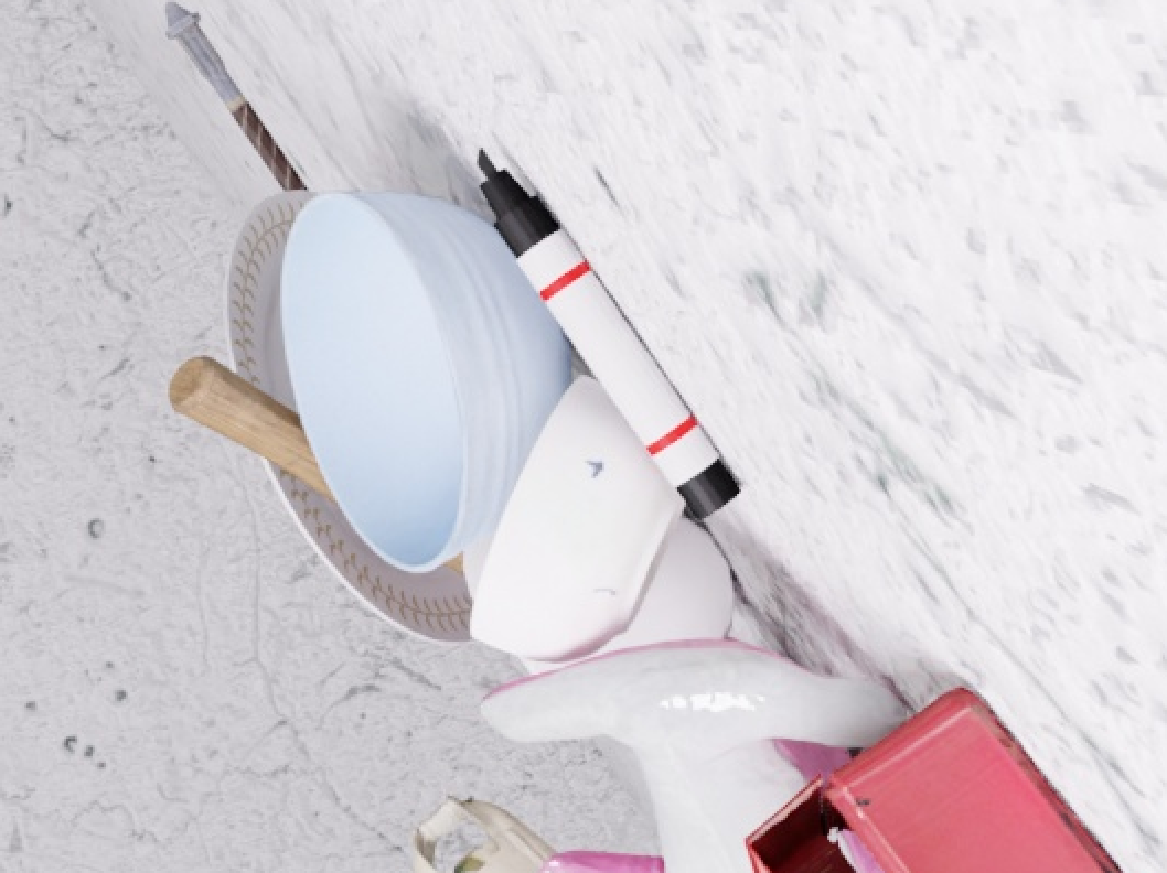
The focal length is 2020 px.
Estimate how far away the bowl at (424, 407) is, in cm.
79.7
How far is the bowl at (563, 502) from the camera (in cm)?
74.1
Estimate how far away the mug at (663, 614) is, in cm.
84.9
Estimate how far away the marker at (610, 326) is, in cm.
68.9
